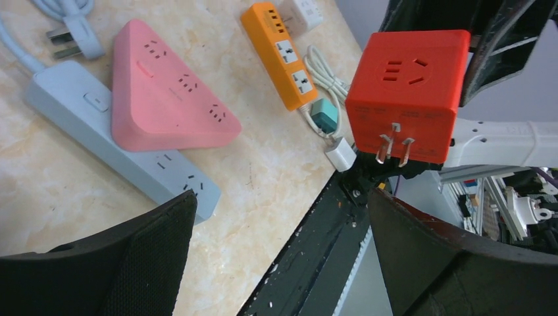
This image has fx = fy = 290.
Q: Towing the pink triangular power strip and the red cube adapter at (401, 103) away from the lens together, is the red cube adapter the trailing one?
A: Yes.
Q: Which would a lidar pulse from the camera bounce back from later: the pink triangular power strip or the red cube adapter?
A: The pink triangular power strip.
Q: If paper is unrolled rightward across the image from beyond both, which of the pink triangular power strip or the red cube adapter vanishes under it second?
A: The red cube adapter.
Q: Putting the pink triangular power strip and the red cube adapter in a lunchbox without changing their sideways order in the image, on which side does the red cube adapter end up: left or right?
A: Right.
